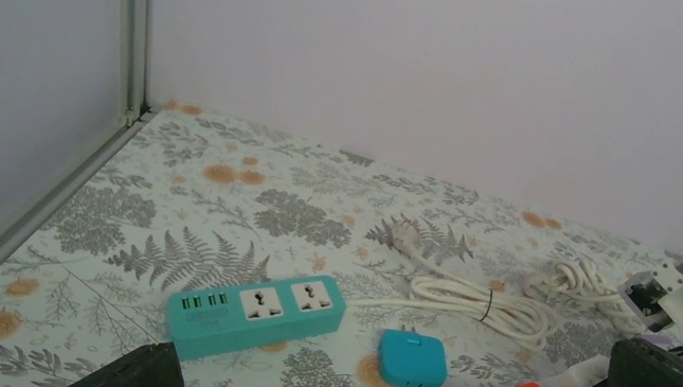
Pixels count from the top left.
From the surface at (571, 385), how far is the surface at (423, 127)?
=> approx 17.1 inches
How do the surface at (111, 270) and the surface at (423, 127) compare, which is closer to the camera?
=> That's the surface at (111, 270).
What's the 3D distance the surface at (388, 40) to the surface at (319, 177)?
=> About 8.4 inches apart.
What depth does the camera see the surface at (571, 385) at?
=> About 14.1 inches from the camera.
